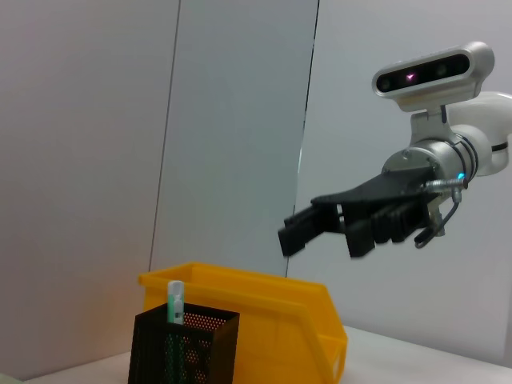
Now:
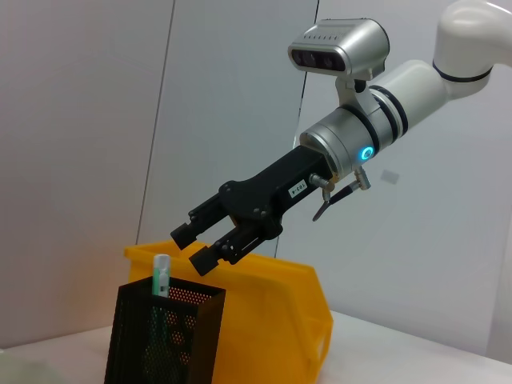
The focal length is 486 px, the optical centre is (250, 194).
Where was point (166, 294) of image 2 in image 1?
[181, 321]
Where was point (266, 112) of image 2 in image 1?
[270, 133]
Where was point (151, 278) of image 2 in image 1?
[166, 305]
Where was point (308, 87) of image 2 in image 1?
[310, 106]
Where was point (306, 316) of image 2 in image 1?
[320, 335]
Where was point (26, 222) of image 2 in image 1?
[42, 255]
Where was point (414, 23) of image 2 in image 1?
[410, 39]
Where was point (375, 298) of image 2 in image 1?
[389, 313]
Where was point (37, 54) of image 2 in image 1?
[47, 92]
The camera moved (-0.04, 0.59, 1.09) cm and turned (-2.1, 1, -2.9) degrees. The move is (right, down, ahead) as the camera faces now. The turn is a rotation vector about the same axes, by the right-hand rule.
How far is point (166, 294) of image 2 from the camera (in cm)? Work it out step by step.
Match in image 1: (181, 321)
Lens distortion: small
Corrected for the turn = (181, 321) rotated by (2.1, -1, 2.9) degrees = (167, 299)
Parallax in y = 299 - 294 = 5 px, too small to triangulate
Depth by eye ~ 45.4 cm
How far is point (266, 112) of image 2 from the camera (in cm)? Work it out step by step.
Match in image 1: (270, 133)
Lens distortion: small
Corrected for the turn = (270, 133) rotated by (2.1, -1, 2.9) degrees = (265, 116)
Parallax in y = 116 - 112 = 4 px, too small to triangulate
Depth by eye ~ 88.0 cm
